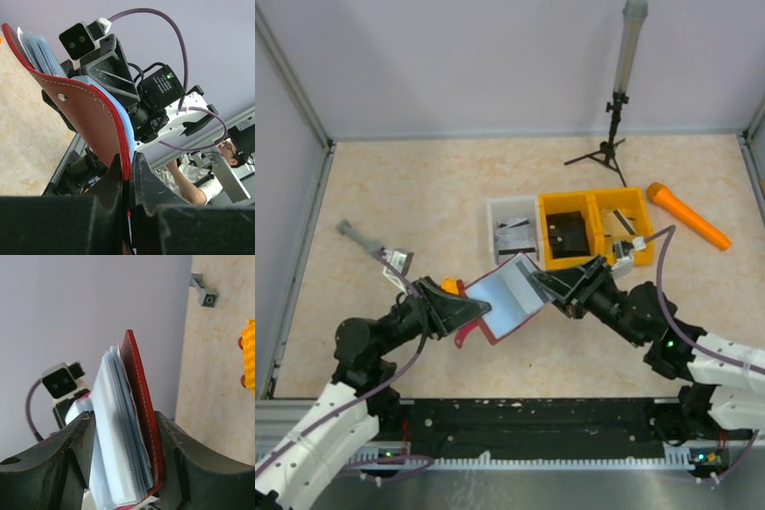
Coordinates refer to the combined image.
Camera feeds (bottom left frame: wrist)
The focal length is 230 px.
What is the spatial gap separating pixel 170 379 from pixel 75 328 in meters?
0.345

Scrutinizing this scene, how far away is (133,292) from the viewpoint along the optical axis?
2.358 feet

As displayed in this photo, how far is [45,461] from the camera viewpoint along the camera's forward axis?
69mm

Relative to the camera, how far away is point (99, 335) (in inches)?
28.46

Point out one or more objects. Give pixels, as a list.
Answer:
- red cover (138, 382)
- pale grey credit cards (118, 430)

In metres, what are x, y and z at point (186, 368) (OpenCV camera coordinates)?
(0.171, -0.041, 0.669)

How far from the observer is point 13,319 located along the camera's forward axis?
2.258ft

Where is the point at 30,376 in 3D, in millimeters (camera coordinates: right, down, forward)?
(-300, -19, 713)

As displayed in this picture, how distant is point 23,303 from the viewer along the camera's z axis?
0.687 m

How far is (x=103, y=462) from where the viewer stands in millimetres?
181

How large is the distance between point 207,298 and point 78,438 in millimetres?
498

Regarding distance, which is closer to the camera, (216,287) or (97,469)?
(97,469)

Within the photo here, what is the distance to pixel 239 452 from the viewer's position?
39.3 centimetres

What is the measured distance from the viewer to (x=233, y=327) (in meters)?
0.441

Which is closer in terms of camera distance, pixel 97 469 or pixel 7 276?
pixel 97 469

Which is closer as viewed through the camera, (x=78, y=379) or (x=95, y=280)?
(x=78, y=379)

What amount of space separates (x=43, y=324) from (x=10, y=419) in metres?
0.319

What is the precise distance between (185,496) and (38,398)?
0.712 metres
